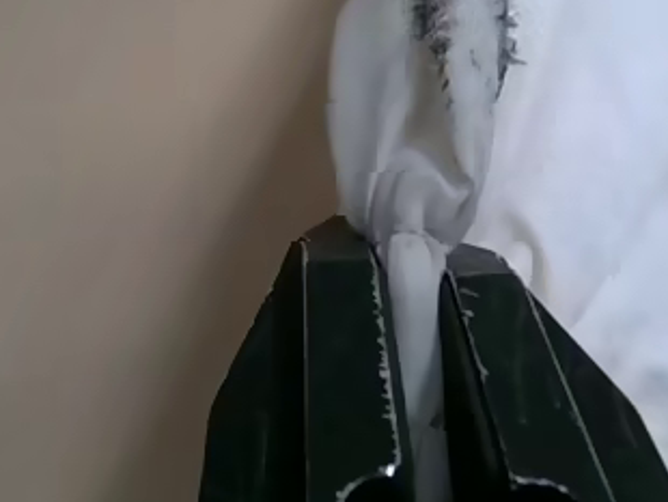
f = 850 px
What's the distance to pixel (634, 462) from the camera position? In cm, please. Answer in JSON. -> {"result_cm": 6.4}
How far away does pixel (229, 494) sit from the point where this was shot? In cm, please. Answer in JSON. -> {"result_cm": 6.1}
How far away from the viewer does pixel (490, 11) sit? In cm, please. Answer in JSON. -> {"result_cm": 8.2}
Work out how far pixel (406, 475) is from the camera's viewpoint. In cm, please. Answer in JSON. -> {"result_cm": 6.2}
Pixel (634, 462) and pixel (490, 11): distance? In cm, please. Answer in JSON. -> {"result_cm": 4.3}
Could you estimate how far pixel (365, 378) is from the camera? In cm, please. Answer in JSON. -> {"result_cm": 6.6}
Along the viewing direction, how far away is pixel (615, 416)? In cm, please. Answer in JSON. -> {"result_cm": 6.6}
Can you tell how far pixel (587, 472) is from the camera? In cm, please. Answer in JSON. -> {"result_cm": 6.2}
